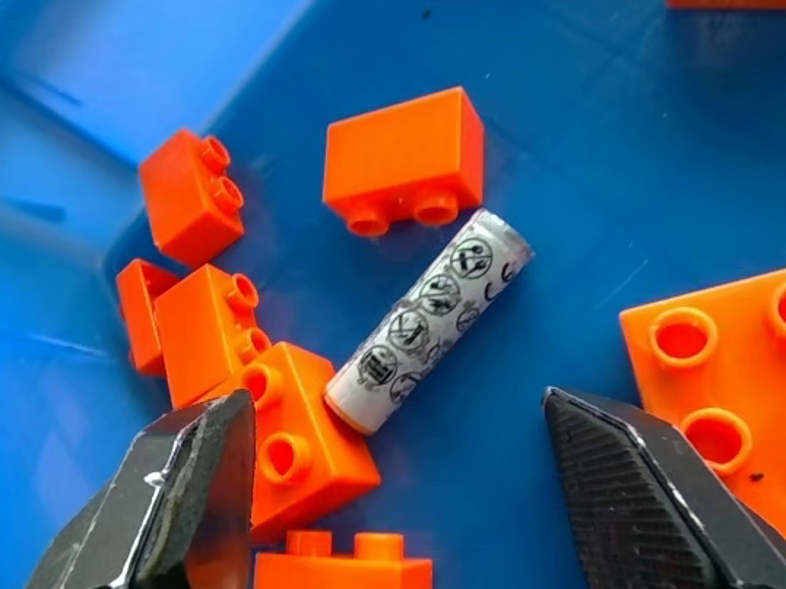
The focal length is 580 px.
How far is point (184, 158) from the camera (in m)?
0.145
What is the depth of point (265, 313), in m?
0.143
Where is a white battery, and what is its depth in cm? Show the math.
Position in the image: (482, 257)
Edges: (342, 418), (511, 226)
Span in pixels = √((511 − 342)² + (418 − 226)²) = 256 px
True span ≈ 4.7 cm
Depth = focal length × true span ÷ span in pixels = 580 × 4.7 ÷ 256 = 10.6 cm
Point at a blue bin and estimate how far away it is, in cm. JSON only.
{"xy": [646, 126], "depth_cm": 10.6}
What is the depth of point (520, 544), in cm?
9.9
